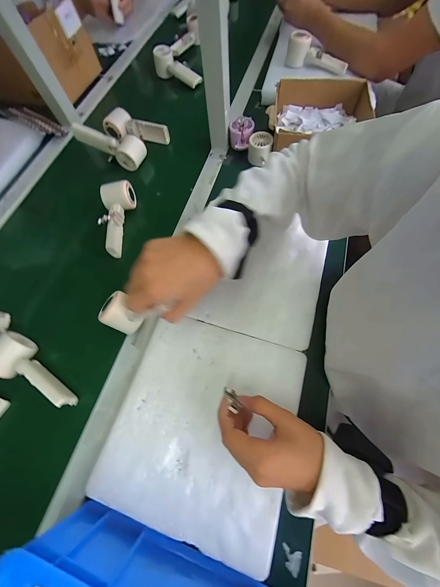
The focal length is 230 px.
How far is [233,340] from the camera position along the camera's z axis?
0.377 meters

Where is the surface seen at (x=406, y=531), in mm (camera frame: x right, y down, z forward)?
(174, 222, 215)

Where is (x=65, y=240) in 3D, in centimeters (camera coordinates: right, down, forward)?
(-48.1, -16.4, 71.8)

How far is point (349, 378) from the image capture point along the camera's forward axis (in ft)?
1.009

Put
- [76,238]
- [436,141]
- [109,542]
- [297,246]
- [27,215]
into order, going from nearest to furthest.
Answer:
[436,141]
[109,542]
[297,246]
[27,215]
[76,238]

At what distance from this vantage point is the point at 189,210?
1.621 ft

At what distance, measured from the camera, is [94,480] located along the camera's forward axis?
0.317m

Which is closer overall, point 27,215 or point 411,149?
point 411,149

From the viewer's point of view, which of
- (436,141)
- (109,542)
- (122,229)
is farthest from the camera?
(122,229)

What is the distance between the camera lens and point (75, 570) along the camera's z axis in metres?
0.202

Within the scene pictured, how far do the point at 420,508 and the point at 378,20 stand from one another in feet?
3.997

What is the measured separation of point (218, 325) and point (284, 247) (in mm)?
193

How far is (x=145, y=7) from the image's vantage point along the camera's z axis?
88.3 cm

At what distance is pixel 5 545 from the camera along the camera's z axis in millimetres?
346

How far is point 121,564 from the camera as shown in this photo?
0.760 feet

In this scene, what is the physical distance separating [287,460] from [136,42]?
3.951 feet

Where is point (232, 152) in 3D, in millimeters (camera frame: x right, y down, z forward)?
(29, -339, 553)

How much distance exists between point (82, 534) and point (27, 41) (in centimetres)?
85.4

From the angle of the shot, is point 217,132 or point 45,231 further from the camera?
point 45,231

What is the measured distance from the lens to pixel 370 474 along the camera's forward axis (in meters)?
0.230

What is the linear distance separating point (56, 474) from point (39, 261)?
0.567 m

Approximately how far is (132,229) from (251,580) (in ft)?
1.976

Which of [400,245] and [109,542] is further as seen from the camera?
[109,542]
